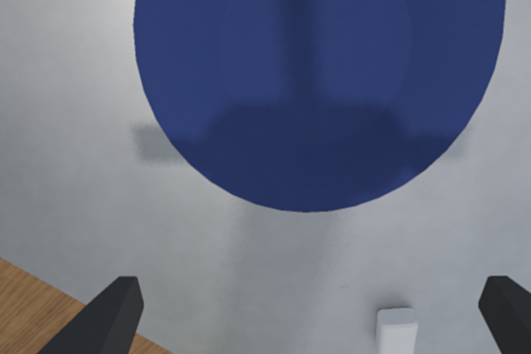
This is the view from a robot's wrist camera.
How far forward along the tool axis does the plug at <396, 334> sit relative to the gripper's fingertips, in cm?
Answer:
Roughly 10.5 cm.
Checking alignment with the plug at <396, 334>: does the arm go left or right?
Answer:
Right.
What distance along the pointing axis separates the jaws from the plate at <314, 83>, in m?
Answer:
Roughly 0.112 m.
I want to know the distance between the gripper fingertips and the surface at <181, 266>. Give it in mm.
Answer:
Roughly 168 mm.
